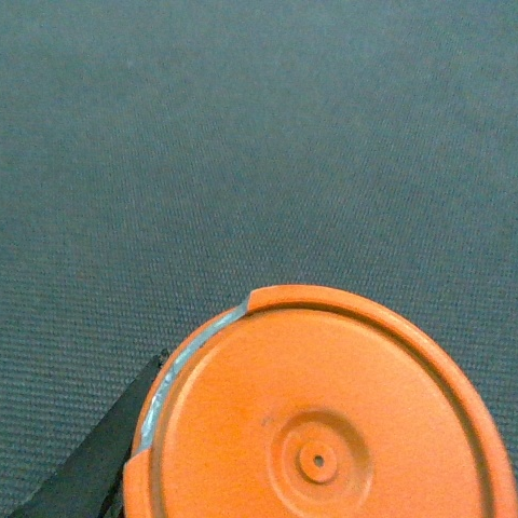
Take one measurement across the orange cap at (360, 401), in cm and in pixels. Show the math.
Real span: about 5.1 cm
Edges: (146, 401), (481, 401)
Span in the image = 481 - 146 = 335 px
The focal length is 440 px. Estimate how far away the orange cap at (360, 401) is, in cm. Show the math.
Distance from the camera = focal length * real span / span in the image = 440 * 5.1 / 335 = 6.7 cm
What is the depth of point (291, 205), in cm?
20.2
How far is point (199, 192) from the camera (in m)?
0.207
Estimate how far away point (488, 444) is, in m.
0.062
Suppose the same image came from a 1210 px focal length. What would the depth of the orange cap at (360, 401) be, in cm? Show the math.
Distance from the camera = focal length * real span / span in the image = 1210 * 5.1 / 335 = 18.4 cm
